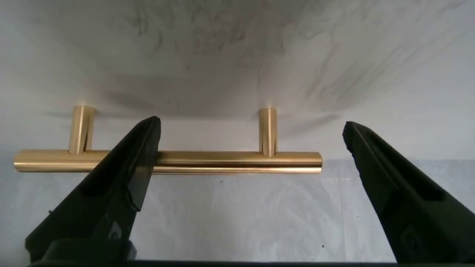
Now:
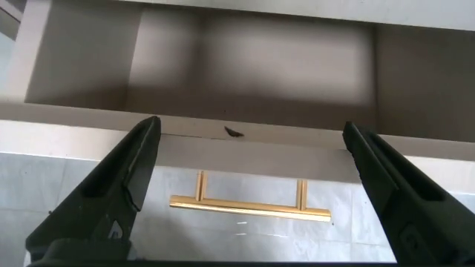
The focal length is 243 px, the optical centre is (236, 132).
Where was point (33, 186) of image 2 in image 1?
out of view
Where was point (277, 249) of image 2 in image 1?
out of view
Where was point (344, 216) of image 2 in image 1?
[334, 238]
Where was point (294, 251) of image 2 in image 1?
out of view
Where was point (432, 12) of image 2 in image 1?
out of view
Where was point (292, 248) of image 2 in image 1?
out of view
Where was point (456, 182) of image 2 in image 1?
out of view
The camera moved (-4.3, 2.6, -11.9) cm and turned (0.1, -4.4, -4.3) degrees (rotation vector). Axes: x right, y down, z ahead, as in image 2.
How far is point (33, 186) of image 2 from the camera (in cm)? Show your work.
Match in image 1: out of view, so can't triangulate
Estimated depth: about 65.0 cm
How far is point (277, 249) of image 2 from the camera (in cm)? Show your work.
Match in image 1: out of view, so can't triangulate
Estimated depth: about 59.7 cm
